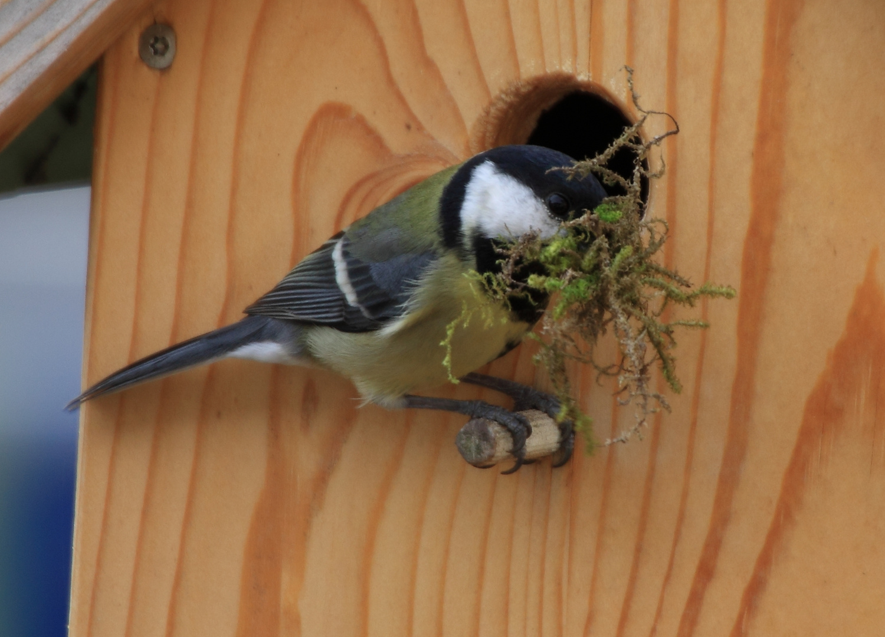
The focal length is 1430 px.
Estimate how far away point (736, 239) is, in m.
0.319
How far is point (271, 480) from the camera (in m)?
0.367
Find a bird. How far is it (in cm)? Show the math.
Pixel: (408, 295)
Opposite edges: (67, 405), (603, 197)
Size in the image = sqrt((603 - 67)^2 + (405 - 197)^2) = 575 px
True size: about 14.0 cm
Depth = focal length * true size / size in the image = 1430 * 14.0 / 575 = 34.8 cm
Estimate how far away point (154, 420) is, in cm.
37.4
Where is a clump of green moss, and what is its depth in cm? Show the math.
Pixel: (607, 288)
Opposite edges: (607, 442), (628, 68)
Size in the image = sqrt((628 - 607)^2 + (442 - 68)^2) = 375 px
True size: about 7.9 cm
Depth = focal length * true size / size in the image = 1430 * 7.9 / 375 = 30.1 cm
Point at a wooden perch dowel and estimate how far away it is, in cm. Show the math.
Pixel: (500, 442)
Opposite edges: (456, 445), (559, 433)
Size in the image = sqrt((559 - 456)^2 + (445 - 433)^2) = 104 px
True size: about 2.3 cm
Depth = focal length * true size / size in the image = 1430 * 2.3 / 104 = 31.6 cm
